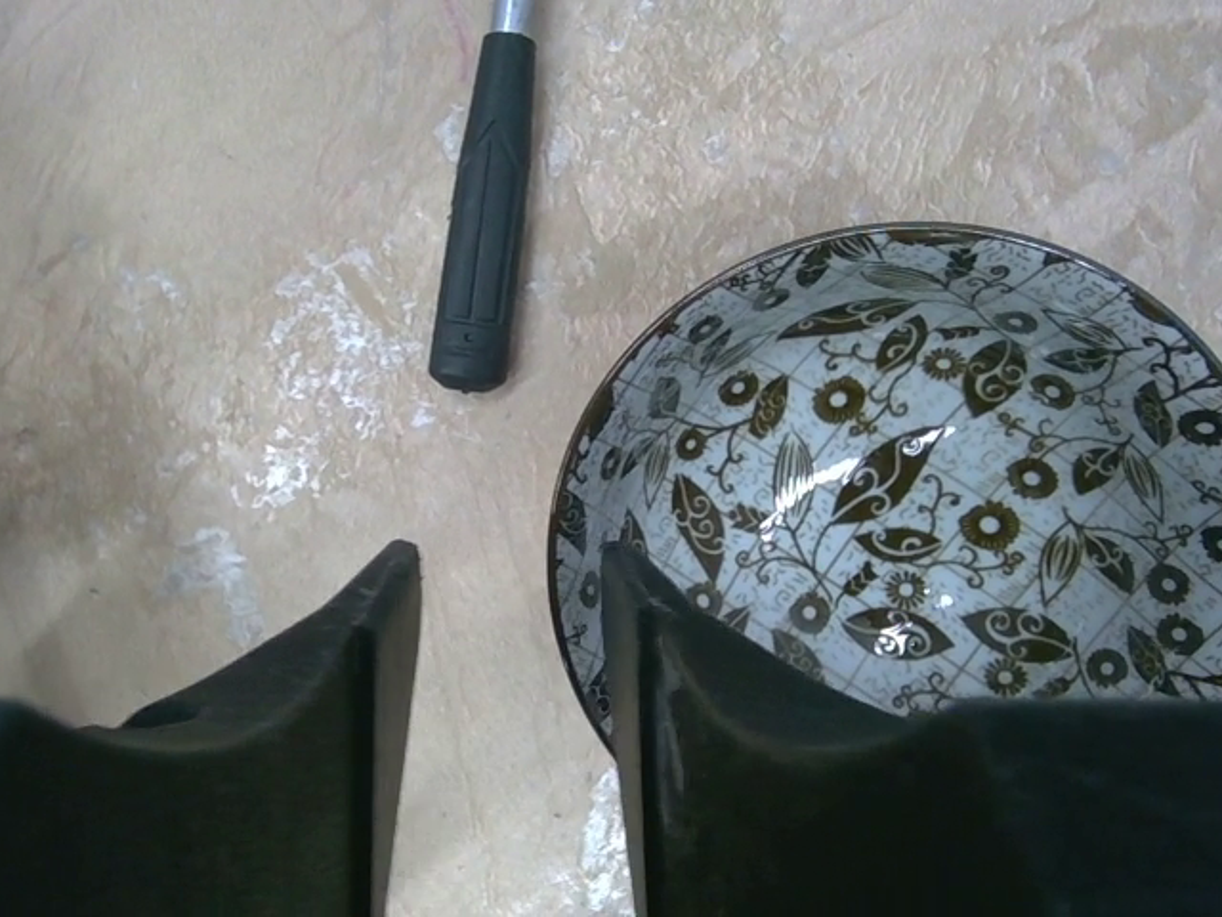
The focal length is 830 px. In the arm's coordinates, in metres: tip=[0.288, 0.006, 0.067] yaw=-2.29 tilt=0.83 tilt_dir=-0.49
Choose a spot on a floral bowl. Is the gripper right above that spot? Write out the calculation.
Floral bowl: pixel (917, 444)
Spot straight below the gripper: (572, 511)
Gap right in the picture ~ 0.078 m
Gap up in the picture ~ 0.019 m
Picture right, in the arm's axes = (cos(yaw), sin(yaw)) = (cos(-2.29), sin(-2.29)) = (-0.659, -0.752)
Picture up, in the arm's axes = (-sin(yaw), cos(yaw)) = (0.752, -0.659)
Move = gap right * picture right + gap up * picture up = 0.078 * (-0.659, -0.752) + 0.019 * (0.752, -0.659) = (-0.037, -0.071) m
Target = tip + move = (0.288, 0.006) + (-0.037, -0.071) = (0.251, -0.065) m
Length of the move = sqrt((-0.037)**2 + (-0.071)**2) = 0.080 m
Lined up (within 0.02 m)? 0.080 >= 0.02, so no
